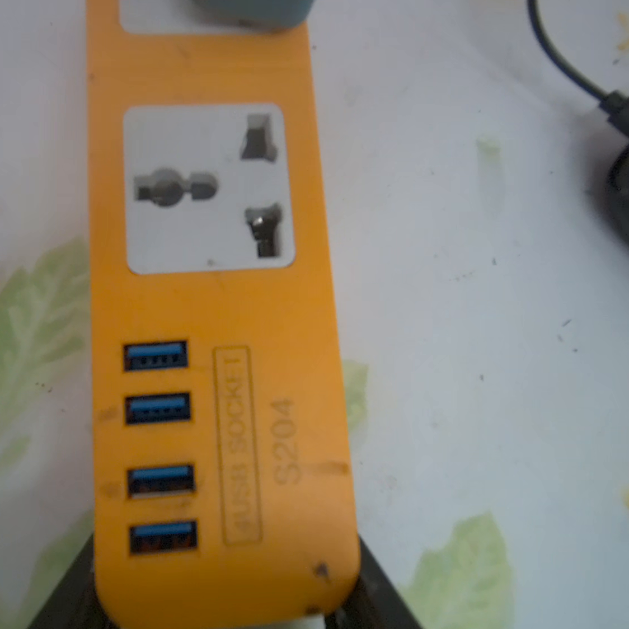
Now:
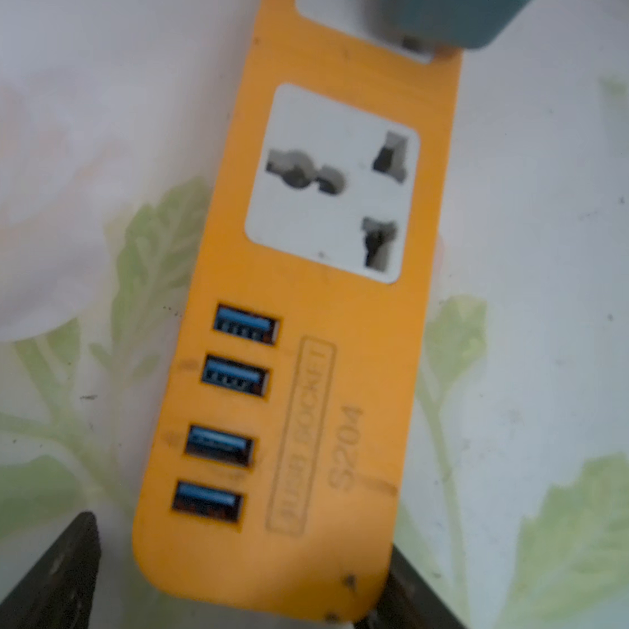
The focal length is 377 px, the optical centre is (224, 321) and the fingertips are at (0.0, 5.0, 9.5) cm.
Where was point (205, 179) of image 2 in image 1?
[81, 236]
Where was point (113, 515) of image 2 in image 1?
out of view
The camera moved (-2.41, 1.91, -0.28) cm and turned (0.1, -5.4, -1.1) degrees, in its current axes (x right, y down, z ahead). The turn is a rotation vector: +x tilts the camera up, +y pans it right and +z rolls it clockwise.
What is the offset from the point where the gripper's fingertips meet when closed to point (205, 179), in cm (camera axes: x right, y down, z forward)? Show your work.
In image 1: (81, 236)
Lens distortion: small
With the camera's turn undone = (81, 236) rotated by (-0.1, 5.4, 1.1) degrees = (122, 237)
Shift in x = 122 - 205 = -83 px
Pixels from centre = 122 - 224 = -102 px
Depth = (focal length * move right - pixels from centre * move ahead) / shift = (377 * (-2.41) - (-102) * (-0.28)) / (-83) = (-908.57 - 28.56) / (-83) = -937.13 / (-83) = 11.3 cm
Right of the camera ~ -0.6 cm
Down from the camera ~ -4.0 cm
From the fingertips = (right, down, depth) - fingertips = (-0.6, -4.0, 11.3) - (0.0, 5.0, 9.5) = (-0.6, -9.0, 1.8) cm
Is that point where the fingertips would close? no
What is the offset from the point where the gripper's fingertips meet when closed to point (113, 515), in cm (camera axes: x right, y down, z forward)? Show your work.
In image 1: out of view, so can't triangulate
Depth ~ 9.9 cm
Right of the camera ~ -2.9 cm
Down from the camera ~ 4.8 cm
From the fingertips = (right, down, depth) - fingertips = (-2.9, 4.8, 9.9) - (0.0, 5.0, 9.5) = (-2.9, -0.2, 0.4) cm
Is that point where the fingertips would close? maybe
